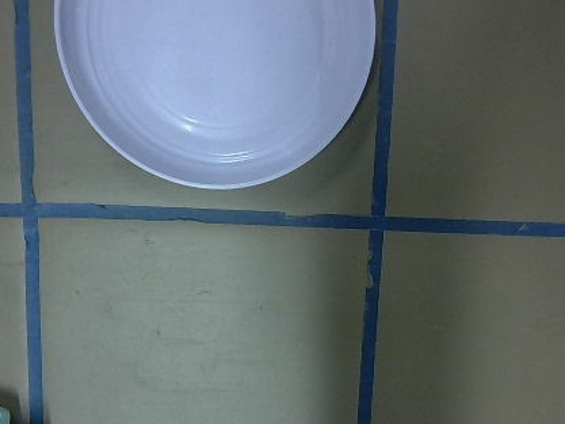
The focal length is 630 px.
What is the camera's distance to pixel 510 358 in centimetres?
44.9

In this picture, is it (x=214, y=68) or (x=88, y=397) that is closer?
(x=214, y=68)

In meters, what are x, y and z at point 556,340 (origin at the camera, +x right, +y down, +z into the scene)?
(0.199, 0.093, 0.447)

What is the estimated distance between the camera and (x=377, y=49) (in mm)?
426

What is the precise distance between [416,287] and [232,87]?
0.620 ft

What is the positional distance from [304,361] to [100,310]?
5.93 inches

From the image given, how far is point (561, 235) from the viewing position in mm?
438

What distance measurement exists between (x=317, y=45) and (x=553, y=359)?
0.918 ft

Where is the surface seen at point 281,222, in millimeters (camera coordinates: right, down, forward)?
(-1, 8, 441)

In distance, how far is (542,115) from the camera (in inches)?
16.91

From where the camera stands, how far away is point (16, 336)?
1.486 ft

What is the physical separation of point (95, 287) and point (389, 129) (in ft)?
0.769

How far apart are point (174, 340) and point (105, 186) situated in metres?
0.120

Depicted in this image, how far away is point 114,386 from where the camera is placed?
1.495ft

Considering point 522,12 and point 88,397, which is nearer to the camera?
point 522,12

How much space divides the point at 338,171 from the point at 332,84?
58 millimetres

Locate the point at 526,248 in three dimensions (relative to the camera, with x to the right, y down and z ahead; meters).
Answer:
(0.172, 0.026, 0.440)

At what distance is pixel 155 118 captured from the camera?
42.7cm

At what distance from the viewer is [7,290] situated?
0.449 meters

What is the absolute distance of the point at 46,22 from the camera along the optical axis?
1.407 feet
